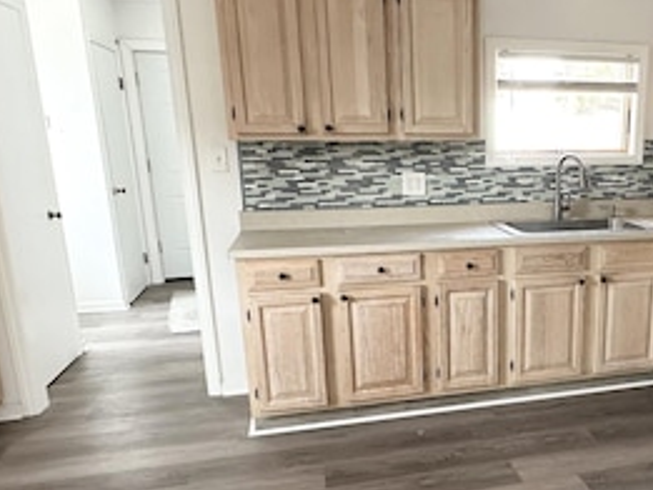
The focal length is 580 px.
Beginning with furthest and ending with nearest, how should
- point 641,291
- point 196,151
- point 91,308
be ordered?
1. point 91,308
2. point 196,151
3. point 641,291

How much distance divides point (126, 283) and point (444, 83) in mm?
3776

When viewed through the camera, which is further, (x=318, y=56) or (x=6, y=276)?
(x=6, y=276)

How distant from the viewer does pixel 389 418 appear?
3.13 metres

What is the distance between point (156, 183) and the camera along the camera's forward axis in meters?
6.45

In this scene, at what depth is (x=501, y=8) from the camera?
10.7ft

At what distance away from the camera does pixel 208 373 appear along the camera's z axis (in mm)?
3663

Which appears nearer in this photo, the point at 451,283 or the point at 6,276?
the point at 451,283

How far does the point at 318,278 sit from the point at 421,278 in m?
0.50

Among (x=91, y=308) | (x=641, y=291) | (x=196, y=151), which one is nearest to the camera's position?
(x=641, y=291)

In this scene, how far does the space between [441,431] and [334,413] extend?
60 cm

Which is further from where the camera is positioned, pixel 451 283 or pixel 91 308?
pixel 91 308

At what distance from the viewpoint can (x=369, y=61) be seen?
3.05m

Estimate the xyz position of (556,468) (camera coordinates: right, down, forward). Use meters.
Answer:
(1.04, 1.02, 2.43)

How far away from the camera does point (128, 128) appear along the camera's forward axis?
20.3 feet

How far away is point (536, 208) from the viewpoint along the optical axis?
3461mm

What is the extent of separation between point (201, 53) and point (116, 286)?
2.95 metres

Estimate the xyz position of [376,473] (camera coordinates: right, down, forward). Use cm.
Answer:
(26, 103, 265)

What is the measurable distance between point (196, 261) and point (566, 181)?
87.2 inches

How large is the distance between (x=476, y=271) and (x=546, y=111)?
122cm

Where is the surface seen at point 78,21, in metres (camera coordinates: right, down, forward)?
(-1.78, -1.77, 5.39)

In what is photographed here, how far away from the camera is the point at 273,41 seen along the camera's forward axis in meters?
3.05

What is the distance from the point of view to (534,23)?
3266mm
